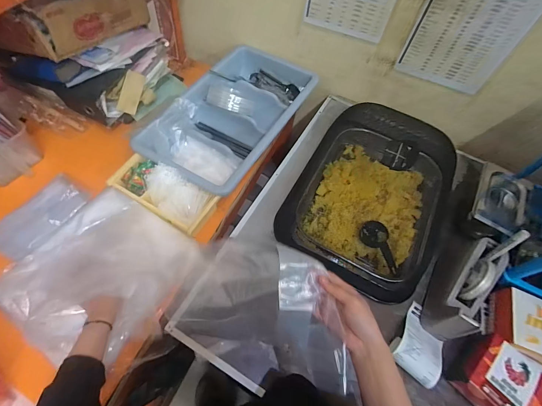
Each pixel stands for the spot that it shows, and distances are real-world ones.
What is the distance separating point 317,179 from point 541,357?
0.513 m

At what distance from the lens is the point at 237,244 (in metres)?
0.612

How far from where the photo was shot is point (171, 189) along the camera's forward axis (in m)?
0.619

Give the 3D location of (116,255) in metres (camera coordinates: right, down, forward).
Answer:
(-0.290, 0.099, 0.525)

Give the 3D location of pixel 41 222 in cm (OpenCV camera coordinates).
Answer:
(-50.2, 4.3, 60.4)

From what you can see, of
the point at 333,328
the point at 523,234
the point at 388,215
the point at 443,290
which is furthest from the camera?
the point at 388,215

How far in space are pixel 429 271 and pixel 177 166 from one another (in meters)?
0.613

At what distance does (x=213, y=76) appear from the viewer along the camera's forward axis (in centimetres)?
81.6

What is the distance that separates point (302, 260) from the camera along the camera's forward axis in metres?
0.424

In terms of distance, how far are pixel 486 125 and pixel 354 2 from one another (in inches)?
17.35

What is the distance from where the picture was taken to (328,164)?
0.712 meters

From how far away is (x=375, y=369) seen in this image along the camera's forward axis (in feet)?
1.223

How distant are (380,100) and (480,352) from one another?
643 mm

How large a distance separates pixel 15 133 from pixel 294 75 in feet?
2.353

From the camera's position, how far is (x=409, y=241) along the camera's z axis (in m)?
0.608

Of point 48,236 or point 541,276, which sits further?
point 541,276

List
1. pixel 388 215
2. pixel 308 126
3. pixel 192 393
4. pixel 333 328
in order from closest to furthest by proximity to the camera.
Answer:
pixel 333 328 < pixel 388 215 < pixel 308 126 < pixel 192 393

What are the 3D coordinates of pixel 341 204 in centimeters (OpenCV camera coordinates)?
(16.0, 0.3, 66.5)

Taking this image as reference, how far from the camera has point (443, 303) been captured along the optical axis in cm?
55.5

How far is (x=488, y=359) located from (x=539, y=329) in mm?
115

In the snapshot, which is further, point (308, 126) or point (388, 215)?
point (308, 126)

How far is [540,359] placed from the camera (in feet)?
1.752

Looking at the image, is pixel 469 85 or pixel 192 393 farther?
pixel 192 393
